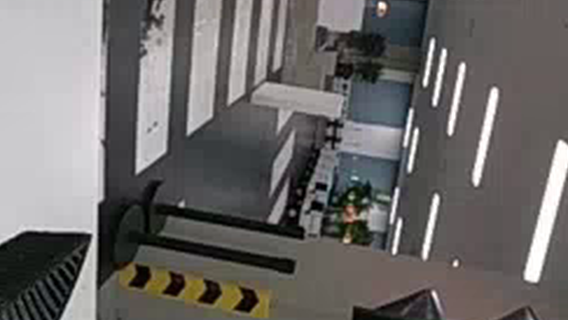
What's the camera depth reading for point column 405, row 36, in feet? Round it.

40

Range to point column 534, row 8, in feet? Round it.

17

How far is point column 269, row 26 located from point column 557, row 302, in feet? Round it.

12

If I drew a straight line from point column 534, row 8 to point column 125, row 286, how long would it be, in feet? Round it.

16

